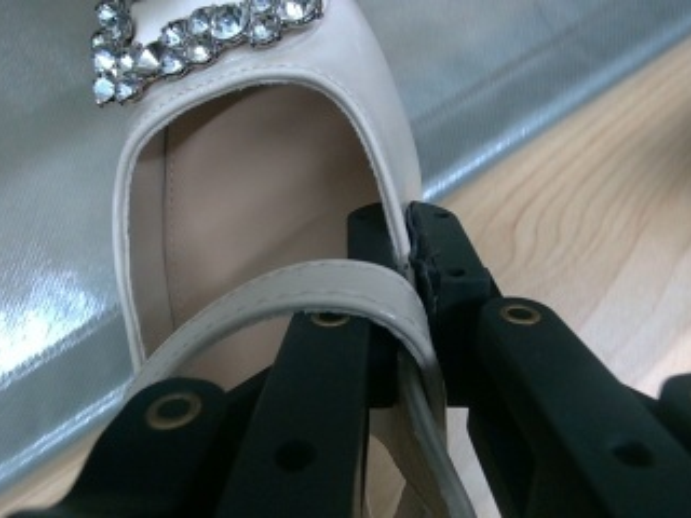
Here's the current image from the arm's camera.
Q1. Range to the silver shelf at (5, 216)? Report lengths in centimeters. Don't use digits.
A1. sixteen centimetres

Q2. How far is the beige heeled shoe at (232, 184) away from the spot at pixel (482, 387)? Report lengths in centimeters. Don't use digits.
A2. eleven centimetres

Q3. Estimate the distance between the camera and the beige heeled shoe at (232, 184). Report lengths in centimeters. Don't use digits.
A3. fifteen centimetres

